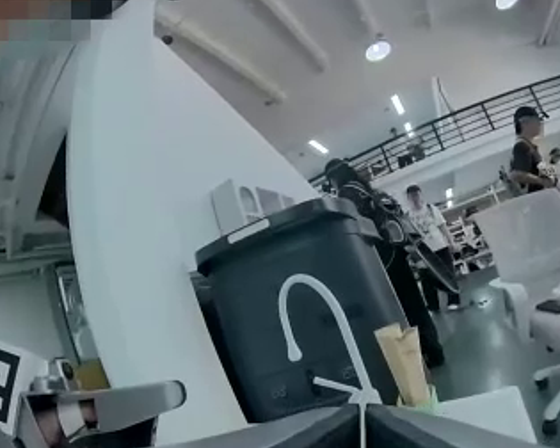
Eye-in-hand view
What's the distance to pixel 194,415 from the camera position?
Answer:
0.610 m
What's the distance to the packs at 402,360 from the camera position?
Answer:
0.346 m
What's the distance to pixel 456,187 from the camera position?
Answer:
4.930 m
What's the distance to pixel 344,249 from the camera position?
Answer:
0.722 m
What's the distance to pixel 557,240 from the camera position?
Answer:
0.719 m
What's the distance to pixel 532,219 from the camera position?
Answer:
0.817 m
